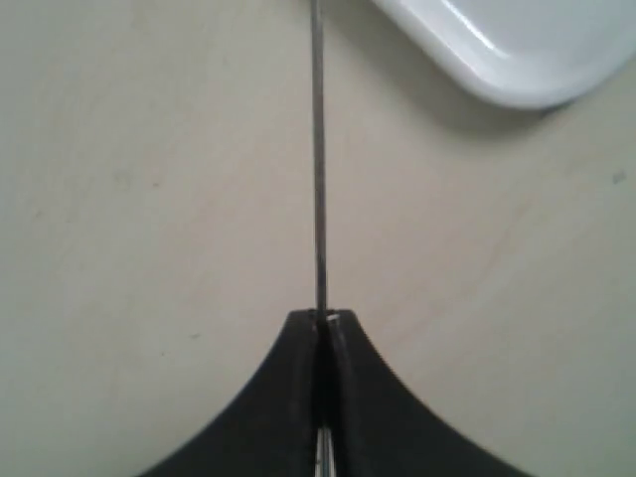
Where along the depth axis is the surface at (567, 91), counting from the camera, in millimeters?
162 mm
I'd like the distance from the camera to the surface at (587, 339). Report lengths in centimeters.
17.4 cm
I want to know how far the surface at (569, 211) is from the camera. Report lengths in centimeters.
16.9 cm
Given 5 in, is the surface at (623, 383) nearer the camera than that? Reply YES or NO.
NO
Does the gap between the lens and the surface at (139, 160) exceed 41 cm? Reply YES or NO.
NO
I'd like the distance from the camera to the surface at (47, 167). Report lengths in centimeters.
20.3 cm
